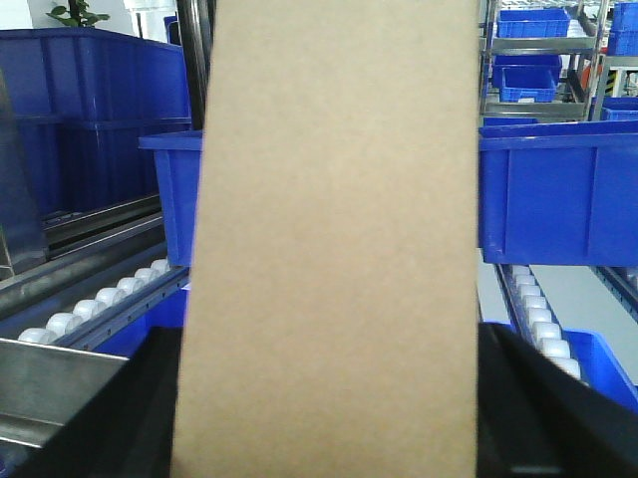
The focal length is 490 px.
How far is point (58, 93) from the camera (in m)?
0.87
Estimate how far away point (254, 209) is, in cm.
8.4
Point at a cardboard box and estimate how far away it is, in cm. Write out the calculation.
Position in the image: (334, 228)
Opposite edges: (195, 238), (475, 239)
Span in the image = √((475 − 195)² + (239 − 238)²) = 280 px
Physical span ≈ 4.7 cm
Depth = focal length × physical span ÷ span in the image = 490 × 4.7 ÷ 280 = 8.2 cm
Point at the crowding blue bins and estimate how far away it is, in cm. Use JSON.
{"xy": [558, 199], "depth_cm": 62.6}
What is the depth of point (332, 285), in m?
0.08
